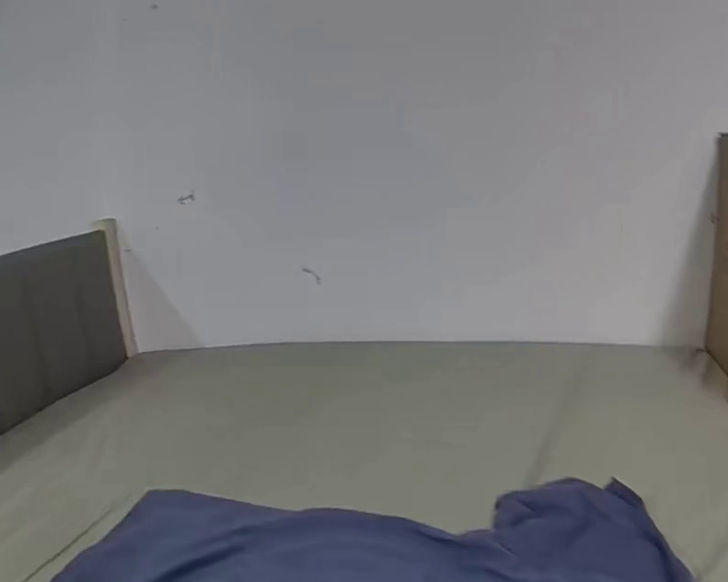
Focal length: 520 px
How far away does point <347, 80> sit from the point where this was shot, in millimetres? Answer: Approximately 1157 mm
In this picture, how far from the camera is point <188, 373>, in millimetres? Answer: Approximately 1148 mm
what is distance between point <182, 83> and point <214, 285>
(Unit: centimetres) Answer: Approximately 52.6 cm
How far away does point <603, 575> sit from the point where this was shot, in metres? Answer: Approximately 0.379 m
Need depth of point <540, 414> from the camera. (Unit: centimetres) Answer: Approximately 73.8 cm
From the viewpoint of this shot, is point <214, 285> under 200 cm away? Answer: Yes
